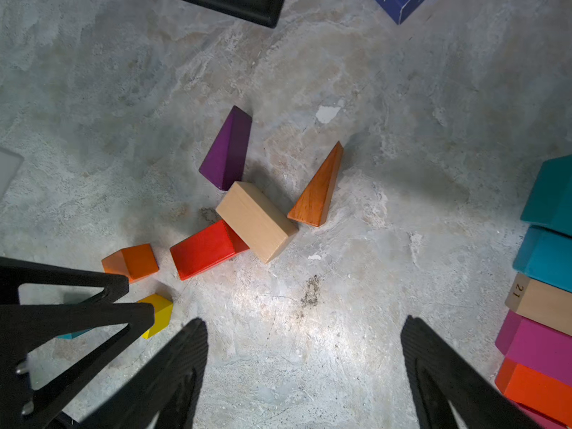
farther from viewpoint the spot at <277, 75> vs the spot at <447, 402>	spot at <277, 75>
d(the spot at <57, 108>, the spot at <277, 75>) (millimetres)	256
the spot at <391, 275> distance from viewpoint (millimetres)	185
the spot at <253, 90> depth (from camera) (millimetres)	215
the spot at <57, 108> depth (from camera) (millimetres)	284
3D distance between the spot at <391, 275> and the spot at <253, 90> (millimetres)	186
the spot at <447, 402> to the spot at <298, 391> dist (millimetres)	170
the spot at <298, 391> distance from lens (millimetres)	210
